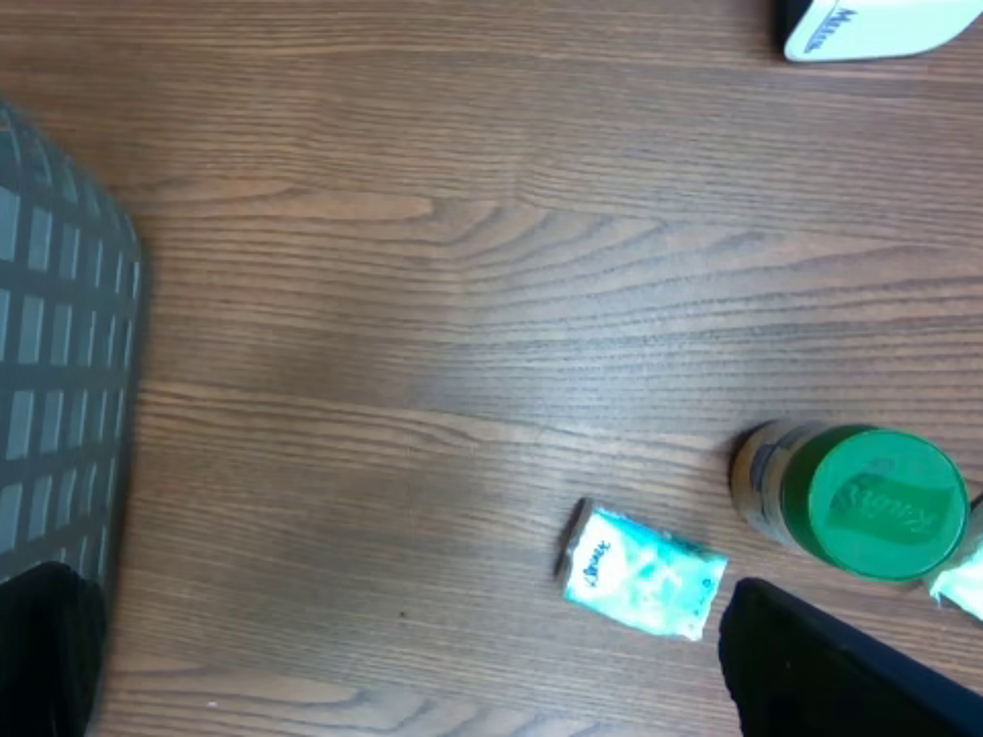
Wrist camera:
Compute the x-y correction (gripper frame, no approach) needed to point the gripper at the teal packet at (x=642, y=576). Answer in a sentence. To center the teal packet at (x=642, y=576) on the tool axis, the gripper moves 4.8 in right and 6.9 in down.
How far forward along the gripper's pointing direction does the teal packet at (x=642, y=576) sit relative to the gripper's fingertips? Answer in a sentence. Counting only the direction the gripper points, the teal packet at (x=642, y=576) is ahead of the jaw tips by 7.5 in.
